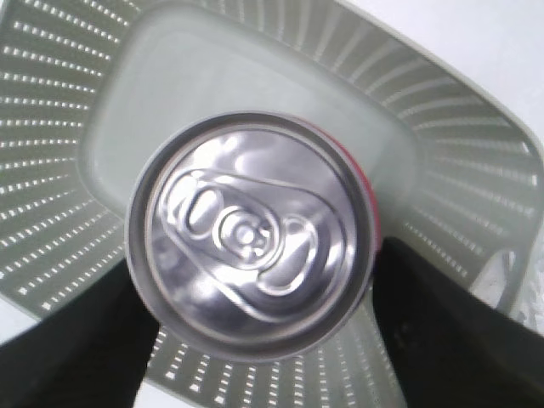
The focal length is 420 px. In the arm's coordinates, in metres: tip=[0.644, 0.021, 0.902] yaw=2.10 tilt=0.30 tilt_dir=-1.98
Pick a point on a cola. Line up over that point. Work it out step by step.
Cola: at (251, 238)
Where the gripper would land: (269, 276)
Gap right in the picture: about -0.001 m
Gap up in the picture: about 0.018 m
Picture right, in the arm's axes = (cos(yaw), sin(yaw)) = (cos(2.10), sin(2.10)) = (-0.505, 0.863)
Picture up, in the arm's axes = (-sin(yaw), cos(yaw)) = (-0.863, -0.505)
Move = gap right * picture right + gap up * picture up = -0.001 * (-0.505, 0.863) + 0.018 * (-0.863, -0.505) = (-0.015, -0.010) m
Target = tip + move = (0.644, 0.021) + (-0.015, -0.010) = (0.629, 0.011) m
Length of the move = sqrt((-0.015)^2 + (-0.010)^2) = 0.018 m
Lined up before moving (within 0.02 m)? 0.018 < 0.02, so yes
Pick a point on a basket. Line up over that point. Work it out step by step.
Basket: at (442, 170)
Where the gripper would land: (269, 276)
Gap right in the picture: about 0.068 m
Gap up in the picture: about 0.018 m
Picture right, in the arm's axes = (cos(yaw), sin(yaw)) = (cos(2.10), sin(2.10)) = (-0.505, 0.863)
Picture up, in the arm's axes = (-sin(yaw), cos(yaw)) = (-0.863, -0.505)
Move = gap right * picture right + gap up * picture up = 0.068 * (-0.505, 0.863) + 0.018 * (-0.863, -0.505) = (-0.050, 0.050) m
Target = tip + move = (0.644, 0.021) + (-0.050, 0.050) = (0.594, 0.071) m
Length of the move = sqrt((-0.050)^2 + 0.050^2) = 0.071 m
Lined up before moving (within 0.02 m)? 0.071 >= 0.02, so no
